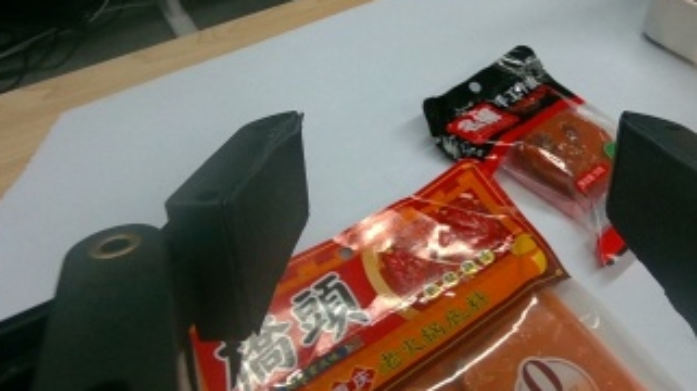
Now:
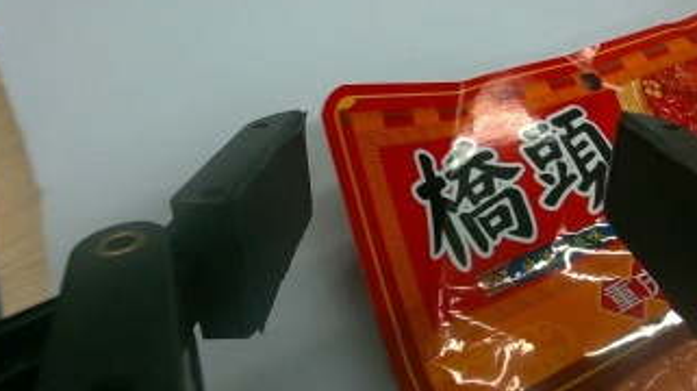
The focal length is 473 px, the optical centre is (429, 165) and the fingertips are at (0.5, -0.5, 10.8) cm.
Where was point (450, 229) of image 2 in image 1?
[242, 372]
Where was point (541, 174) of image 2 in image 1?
[303, 324]
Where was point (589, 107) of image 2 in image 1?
[342, 271]
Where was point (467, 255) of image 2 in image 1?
[252, 386]
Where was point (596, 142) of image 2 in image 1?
[342, 294]
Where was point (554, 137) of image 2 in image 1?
[314, 298]
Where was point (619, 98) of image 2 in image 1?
[363, 260]
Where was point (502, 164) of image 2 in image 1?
[278, 322]
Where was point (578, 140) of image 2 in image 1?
[330, 295]
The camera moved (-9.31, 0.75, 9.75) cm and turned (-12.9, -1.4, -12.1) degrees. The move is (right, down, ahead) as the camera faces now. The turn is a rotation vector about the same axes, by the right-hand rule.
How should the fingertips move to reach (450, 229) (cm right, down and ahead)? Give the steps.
Match in image 1: (242, 372)
Lens distortion: small
Corrected for the turn = (242, 372) rotated by (12.9, 1.4, 12.1) degrees = (240, 216)
Parallax in x = 240 − 450 = -210 px
Pixels from centre = 240 − 429 = -189 px
Depth = (focal length × move right − pixels from centre × move ahead) / parallax = (473 × (-9.31) − (-189) × 9.75) / (-210) = (-4403.63 − (-1842.75)) / (-210) = -2560.88 / (-210) = 12.2 cm
Right of the camera = (x − centre x) × depth / focal length = (450 − 429) × 12.2 / 473 = 0.5 cm
Down from the camera = (y − centre y) × depth / focal length = (229 − 165) × 12.2 / 473 = 1.7 cm
Offset = (right, down, depth) − fingertips = (0.5, 1.7, 12.2) − (0.5, -0.5, 10.8) = (0.0, 2.2, 1.4) cm
Would the fingertips close on that exact spot? no
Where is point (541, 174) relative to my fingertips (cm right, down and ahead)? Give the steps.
Match in image 1: (303, 324)
Lens distortion: small
Corrected for the turn = (303, 324) rotated by (12.9, 1.4, 12.1) degrees = (302, 185)
Parallax in x = 302 − 541 = -239 px
Pixels from centre = 302 − 429 = -127 px
Depth = (focal length × move right − pixels from centre × move ahead) / parallax = (473 × (-9.31) − (-127) × 9.75) / (-239) = (-4403.63 − (-1238.25)) / (-239) = -3165.38 / (-239) = 13.2 cm
Right of the camera = (x − centre x) × depth / focal length = (541 − 429) × 13.2 / 473 = 3.1 cm
Down from the camera = (y − centre y) × depth / focal length = (174 − 165) × 13.2 / 473 = 0.3 cm
Offset = (right, down, depth) − fingertips = (3.1, 0.3, 13.2) − (0.5, -0.5, 10.8) = (2.6, 0.8, 2.4) cm
Would the fingertips close on that exact spot? no
